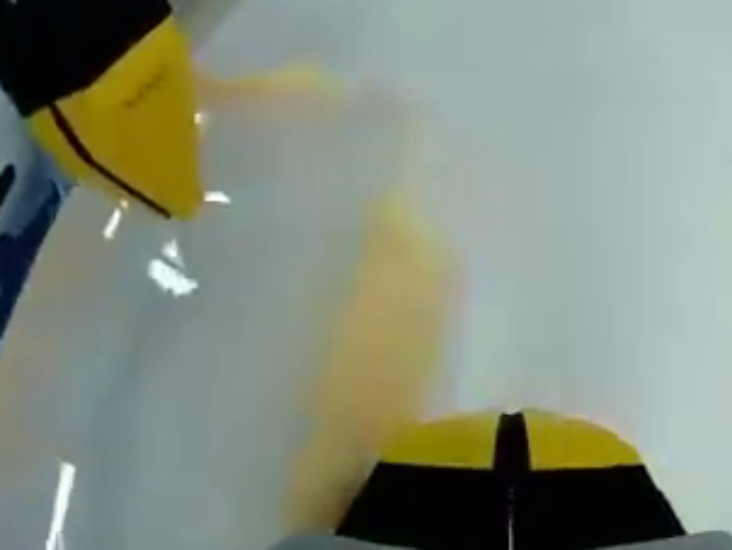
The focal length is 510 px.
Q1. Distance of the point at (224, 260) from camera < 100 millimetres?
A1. no

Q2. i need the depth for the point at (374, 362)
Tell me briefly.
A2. That's 181 millimetres.

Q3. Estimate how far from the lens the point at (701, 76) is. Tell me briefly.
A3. I'd estimate 179 millimetres.

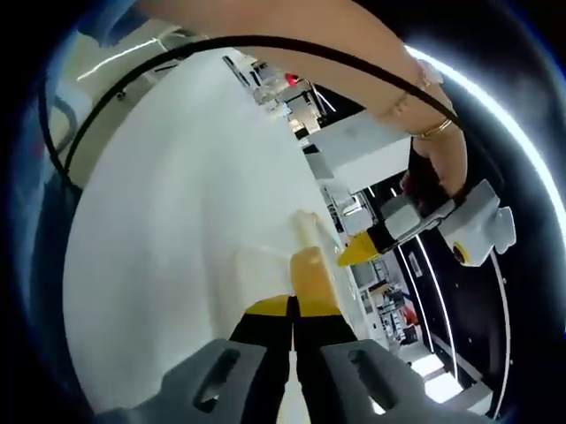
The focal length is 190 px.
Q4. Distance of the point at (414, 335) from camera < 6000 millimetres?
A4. yes

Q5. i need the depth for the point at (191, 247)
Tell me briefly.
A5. That's 185 millimetres.

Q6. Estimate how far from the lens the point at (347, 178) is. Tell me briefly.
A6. I'd estimate 3317 millimetres.

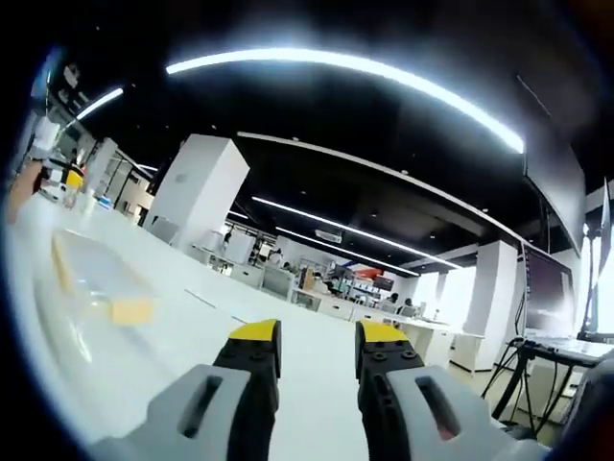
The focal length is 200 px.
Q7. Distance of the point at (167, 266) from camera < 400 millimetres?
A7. no

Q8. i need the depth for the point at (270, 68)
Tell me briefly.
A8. That's 1759 millimetres.

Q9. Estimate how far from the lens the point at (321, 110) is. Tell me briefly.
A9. I'd estimate 2270 millimetres.

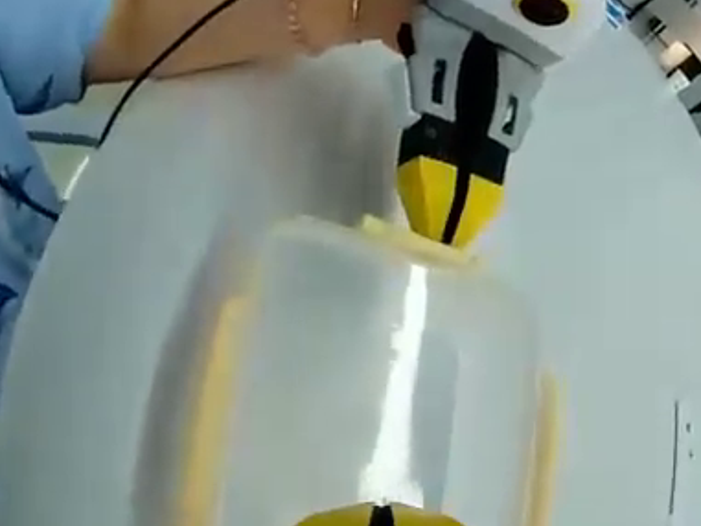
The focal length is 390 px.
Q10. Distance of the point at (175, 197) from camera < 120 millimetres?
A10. no

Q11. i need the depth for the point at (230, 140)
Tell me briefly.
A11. That's 254 millimetres.

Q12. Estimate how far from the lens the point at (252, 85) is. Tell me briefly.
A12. I'd estimate 283 millimetres.

